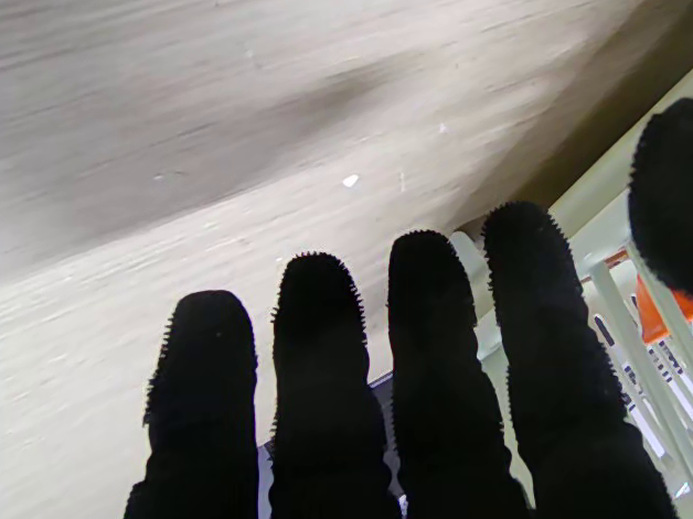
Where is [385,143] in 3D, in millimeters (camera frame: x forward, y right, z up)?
(203, 14, 39)

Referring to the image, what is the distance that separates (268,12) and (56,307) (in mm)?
110

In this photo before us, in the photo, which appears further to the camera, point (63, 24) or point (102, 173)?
point (102, 173)

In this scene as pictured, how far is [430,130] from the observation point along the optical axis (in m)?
0.210

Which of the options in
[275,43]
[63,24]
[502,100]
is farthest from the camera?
[502,100]

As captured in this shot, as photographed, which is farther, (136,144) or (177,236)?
(177,236)

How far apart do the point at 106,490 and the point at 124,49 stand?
33.5cm

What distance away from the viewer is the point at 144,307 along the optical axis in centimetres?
21.6

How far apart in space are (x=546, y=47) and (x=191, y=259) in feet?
0.456

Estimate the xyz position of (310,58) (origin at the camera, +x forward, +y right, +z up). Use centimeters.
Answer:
(15.1, -0.8, 4.9)

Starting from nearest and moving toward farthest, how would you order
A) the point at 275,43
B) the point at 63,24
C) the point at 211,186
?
the point at 63,24 < the point at 275,43 < the point at 211,186

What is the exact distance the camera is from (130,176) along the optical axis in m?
0.157

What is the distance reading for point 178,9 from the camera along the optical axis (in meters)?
0.122

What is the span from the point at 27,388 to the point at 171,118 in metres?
0.129

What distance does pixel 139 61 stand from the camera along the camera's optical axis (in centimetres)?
12.9

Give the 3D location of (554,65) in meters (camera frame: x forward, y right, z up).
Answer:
(0.216, 0.077, 0.072)

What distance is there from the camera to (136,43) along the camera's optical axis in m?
0.125

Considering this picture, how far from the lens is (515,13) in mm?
177

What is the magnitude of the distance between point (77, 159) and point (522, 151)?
19.0 cm

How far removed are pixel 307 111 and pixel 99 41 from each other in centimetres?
5.9

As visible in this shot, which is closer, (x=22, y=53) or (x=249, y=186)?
(x=22, y=53)

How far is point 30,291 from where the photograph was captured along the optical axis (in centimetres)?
17.7

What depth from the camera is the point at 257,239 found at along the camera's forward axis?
0.710 ft
